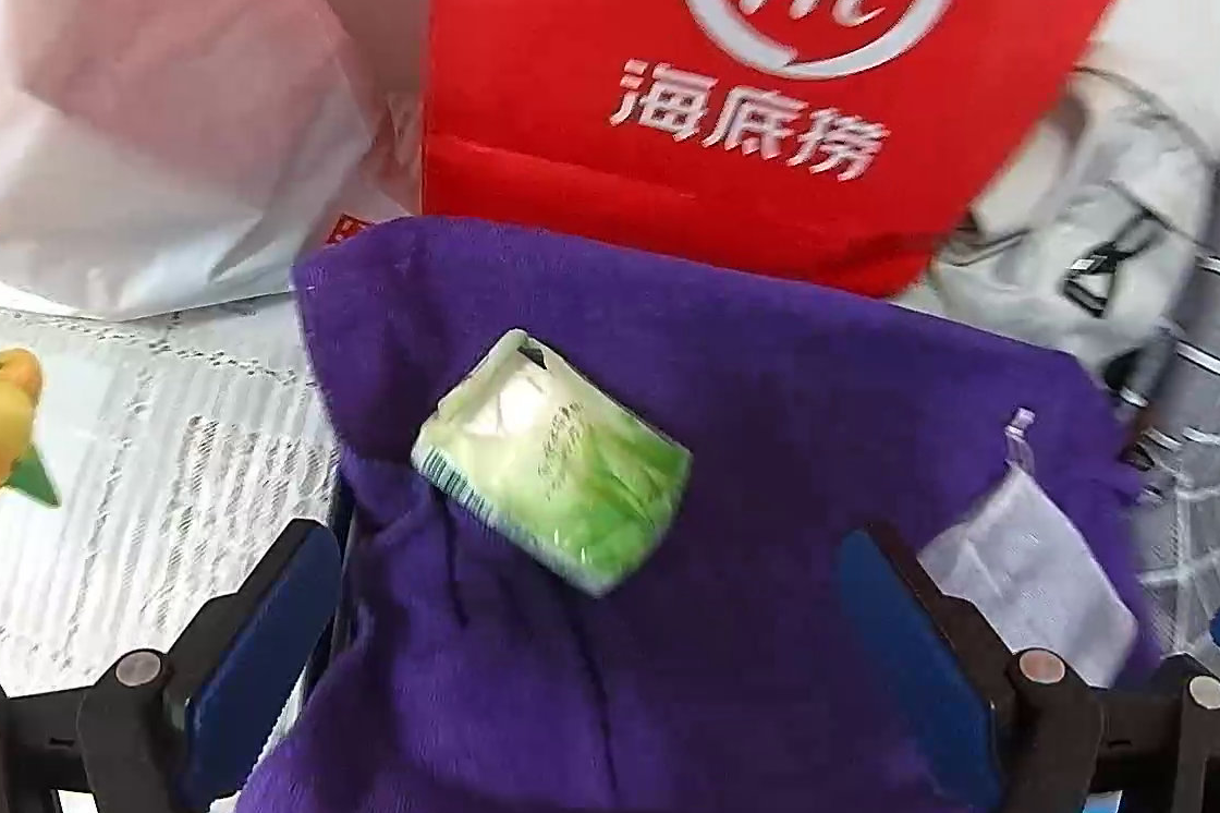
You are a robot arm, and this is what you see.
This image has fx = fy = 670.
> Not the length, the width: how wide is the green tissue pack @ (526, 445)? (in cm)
7.7 cm
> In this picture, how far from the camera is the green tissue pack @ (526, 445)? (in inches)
7.8 in
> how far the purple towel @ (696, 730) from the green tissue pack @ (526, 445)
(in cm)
10.7 cm
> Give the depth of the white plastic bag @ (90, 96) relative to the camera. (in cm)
11.9 cm
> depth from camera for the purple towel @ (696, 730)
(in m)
0.186 m
